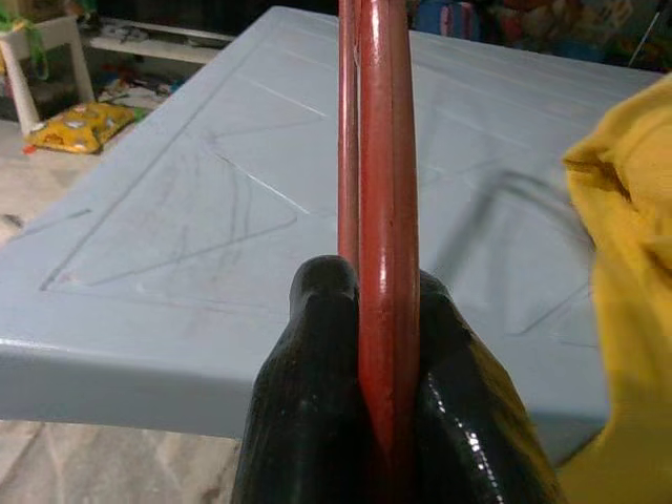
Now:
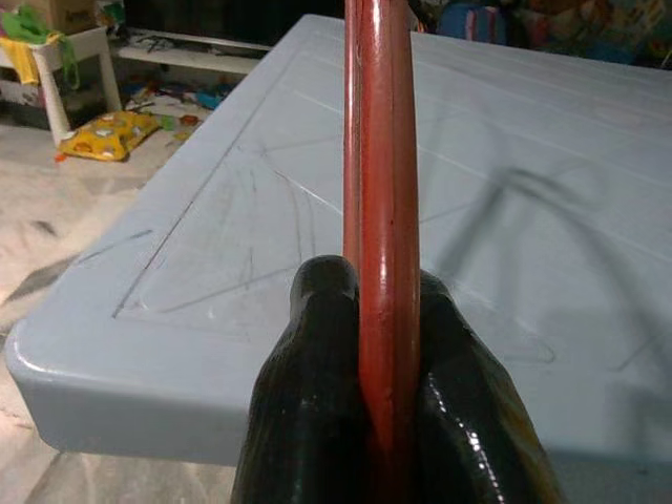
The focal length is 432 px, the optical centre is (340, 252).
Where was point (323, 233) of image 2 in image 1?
[259, 214]
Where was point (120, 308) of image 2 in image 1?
[50, 281]
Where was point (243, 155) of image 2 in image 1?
[190, 141]
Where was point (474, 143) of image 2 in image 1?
[421, 132]
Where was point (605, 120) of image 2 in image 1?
[554, 112]
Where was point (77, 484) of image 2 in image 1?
[45, 477]
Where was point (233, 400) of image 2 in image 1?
[150, 361]
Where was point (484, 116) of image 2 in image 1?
[437, 106]
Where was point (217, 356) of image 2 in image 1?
[139, 323]
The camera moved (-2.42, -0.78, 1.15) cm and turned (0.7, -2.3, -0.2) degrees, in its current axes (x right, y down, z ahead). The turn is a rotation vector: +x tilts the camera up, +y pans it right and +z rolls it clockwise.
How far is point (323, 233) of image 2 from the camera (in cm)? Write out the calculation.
In image 1: (259, 214)
Lens distortion: small
Without the rotation = (259, 214) rotated by (-0.7, 2.3, 0.2) degrees = (277, 219)
Shift in x = 277 - 323 = -46 px
Pixels from centre = 277 - 340 = -63 px
Depth = (focal length * move right - pixels from centre * move ahead) / shift = (432 * (-2.42) - (-63) * 1.15) / (-46) = (-1045.44 - (-72.45)) / (-46) = -972.99 / (-46) = 21.2 cm
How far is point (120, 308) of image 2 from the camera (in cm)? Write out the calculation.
In image 1: (50, 281)
Lens distortion: small
Without the rotation = (50, 281) rotated by (-0.7, 2.3, 0.2) degrees = (74, 285)
Shift in x = 74 - 120 = -46 px
Pixels from centre = 74 - 340 = -266 px
Depth = (focal length * move right - pixels from centre * move ahead) / shift = (432 * (-2.42) - (-266) * 1.15) / (-46) = (-1045.44 - (-305.9)) / (-46) = -739.54 / (-46) = 16.1 cm
